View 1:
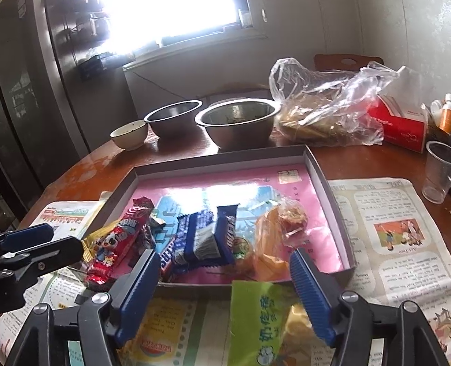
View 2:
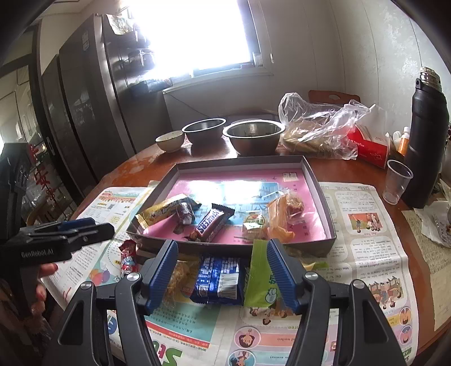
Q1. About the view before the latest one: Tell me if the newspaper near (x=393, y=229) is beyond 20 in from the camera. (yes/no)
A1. No.

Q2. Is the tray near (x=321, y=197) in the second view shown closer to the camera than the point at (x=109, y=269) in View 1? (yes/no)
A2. No.

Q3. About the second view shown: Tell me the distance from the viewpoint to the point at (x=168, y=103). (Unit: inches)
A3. Around 50.6 in.

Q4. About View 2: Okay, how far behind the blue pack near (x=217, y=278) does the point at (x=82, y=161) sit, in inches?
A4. Around 33.1 in.

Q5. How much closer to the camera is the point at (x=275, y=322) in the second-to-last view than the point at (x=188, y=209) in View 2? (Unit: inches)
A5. 5.1 in.

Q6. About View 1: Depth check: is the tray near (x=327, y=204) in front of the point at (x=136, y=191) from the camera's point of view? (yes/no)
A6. Yes.

